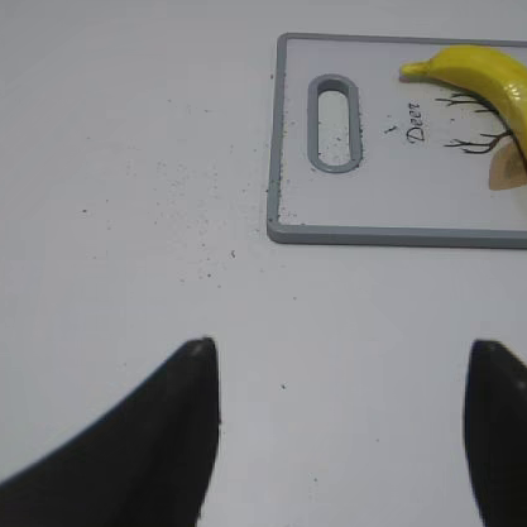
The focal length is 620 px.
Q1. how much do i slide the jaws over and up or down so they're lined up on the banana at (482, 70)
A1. Jog 113 mm to the right and 14 mm up.

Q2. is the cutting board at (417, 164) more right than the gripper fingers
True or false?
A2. true

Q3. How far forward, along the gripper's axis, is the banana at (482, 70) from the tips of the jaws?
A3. About 395 mm, forward only.

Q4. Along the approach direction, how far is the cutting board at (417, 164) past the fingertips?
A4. Something like 343 mm.

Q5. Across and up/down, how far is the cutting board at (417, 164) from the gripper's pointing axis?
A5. In the gripper's own frame, pointing the fingers straight at the cutting board at (417, 164) calls for a shift of 59 mm to the right and 48 mm down.

